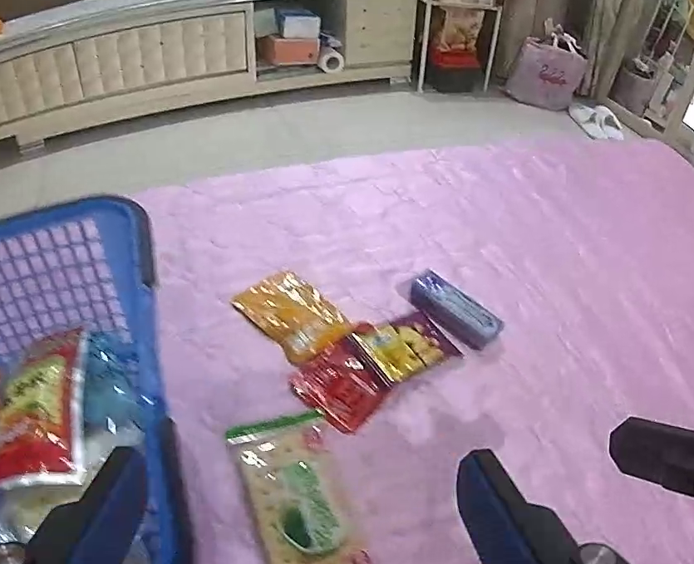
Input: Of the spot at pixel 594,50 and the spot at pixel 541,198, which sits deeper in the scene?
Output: It would be the spot at pixel 594,50.
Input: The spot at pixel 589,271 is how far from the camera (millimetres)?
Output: 463 mm, roughly.
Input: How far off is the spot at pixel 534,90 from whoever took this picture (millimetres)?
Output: Roughly 1741 mm.
